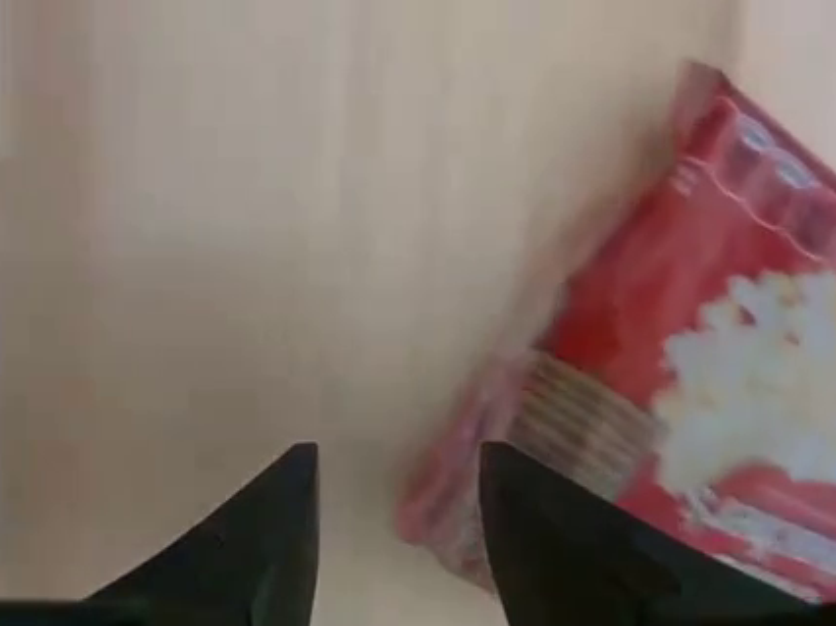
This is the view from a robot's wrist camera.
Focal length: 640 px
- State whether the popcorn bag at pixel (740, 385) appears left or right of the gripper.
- right
